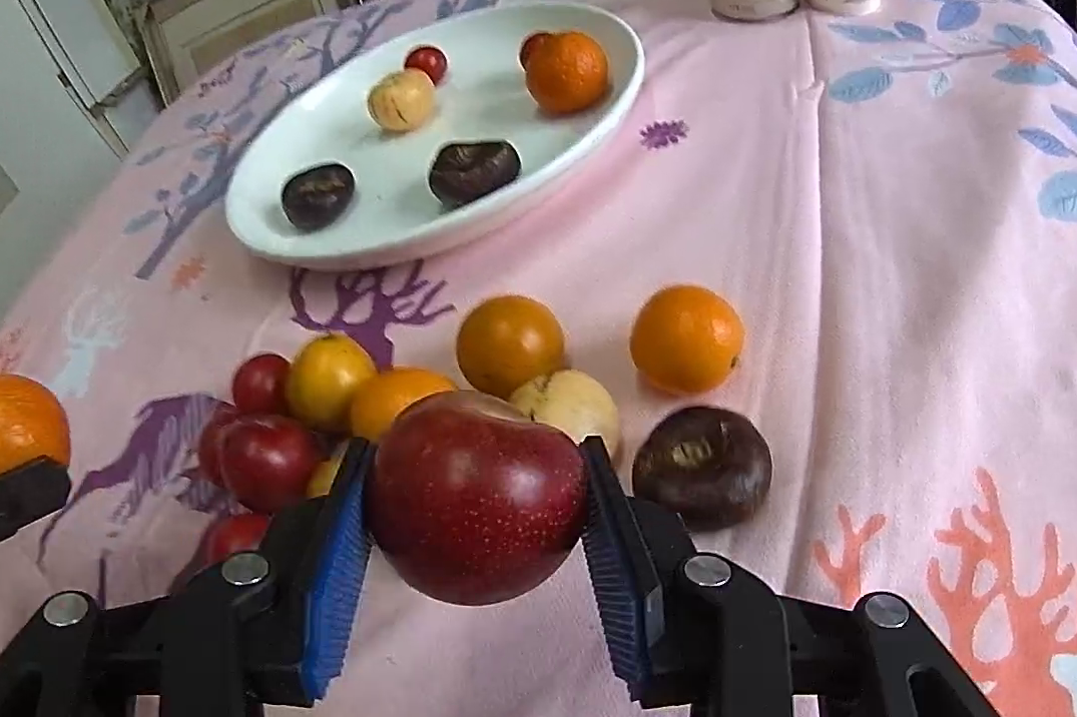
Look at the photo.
The true width of the dark red plum at column 476, row 498 is 3.9 cm.
In camera coordinates, the dark red plum at column 476, row 498 has a depth of 9.7 cm.
